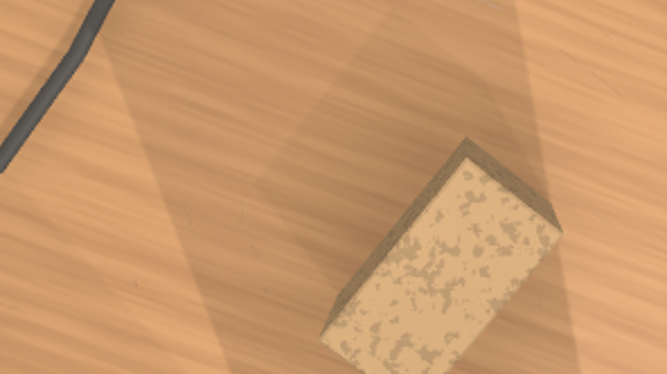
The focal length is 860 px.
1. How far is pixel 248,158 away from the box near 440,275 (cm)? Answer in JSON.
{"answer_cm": 7.1}
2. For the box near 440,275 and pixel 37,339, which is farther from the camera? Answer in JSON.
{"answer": "pixel 37,339"}
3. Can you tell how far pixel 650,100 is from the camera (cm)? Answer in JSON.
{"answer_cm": 23.7}
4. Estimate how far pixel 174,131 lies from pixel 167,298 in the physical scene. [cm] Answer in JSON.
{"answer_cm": 5.1}
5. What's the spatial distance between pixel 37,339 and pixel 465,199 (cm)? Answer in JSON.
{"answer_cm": 14.3}
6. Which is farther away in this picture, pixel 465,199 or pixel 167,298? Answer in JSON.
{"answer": "pixel 167,298"}
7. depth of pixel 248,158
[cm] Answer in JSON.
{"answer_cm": 25.9}
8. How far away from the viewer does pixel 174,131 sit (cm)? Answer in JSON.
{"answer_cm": 26.0}
